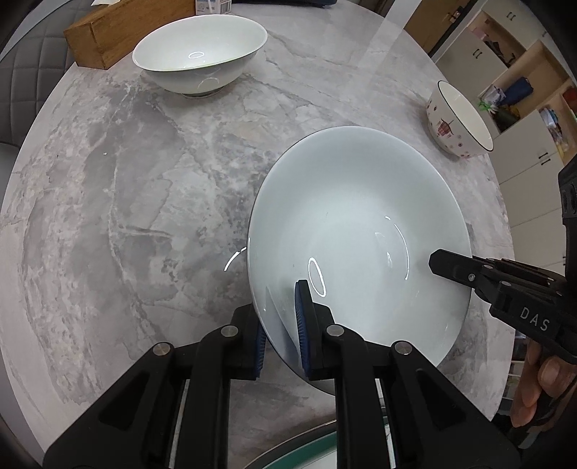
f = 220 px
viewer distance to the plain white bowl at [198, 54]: 20 centimetres
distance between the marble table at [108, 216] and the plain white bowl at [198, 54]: 22 centimetres
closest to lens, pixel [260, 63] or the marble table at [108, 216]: The marble table at [108, 216]
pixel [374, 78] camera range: 27 centimetres
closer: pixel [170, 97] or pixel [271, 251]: Pixel [271, 251]
